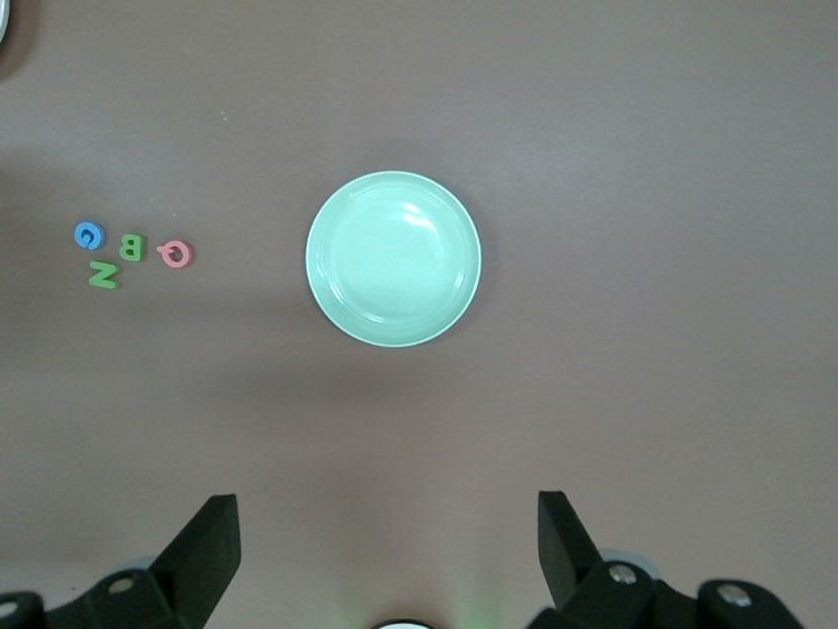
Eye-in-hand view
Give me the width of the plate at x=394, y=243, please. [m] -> About 0.197 meters
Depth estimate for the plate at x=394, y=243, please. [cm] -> About 58.9 centimeters
